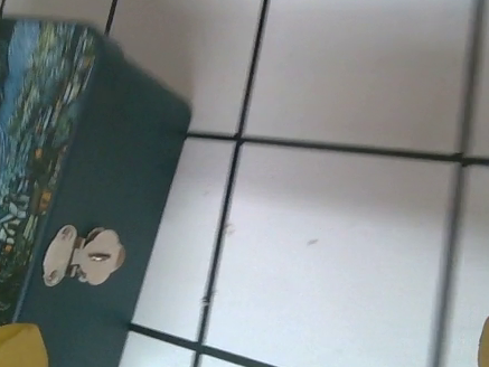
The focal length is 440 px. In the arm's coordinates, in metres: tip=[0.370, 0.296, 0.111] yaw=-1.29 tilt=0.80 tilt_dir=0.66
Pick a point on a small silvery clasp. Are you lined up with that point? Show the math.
Small silvery clasp: pixel (82, 253)
Spot straight below the gripper: (345, 321)
Gap right in the image ≈ -0.091 m
Gap up in the image ≈ 0.028 m
Image right, in the arm's axes = (cos(yaw), sin(yaw)) = (cos(-1.29), sin(-1.29)) = (0.277, -0.961)
Image up, in the arm's axes = (-sin(yaw), cos(yaw)) = (0.961, 0.277)
Move = gap right × image right + gap up × image up = -0.091 × (0.277, -0.961) + 0.028 × (0.961, 0.277) = (0.002, 0.095) m
Goal = tip + move = (0.370, 0.296) + (0.002, 0.095) = (0.372, 0.391) m
Length of the move = √(0.002² + 0.095²) = 0.095 m
Lined up (within 0.02 m)? 0.095 ≥ 0.02, so no
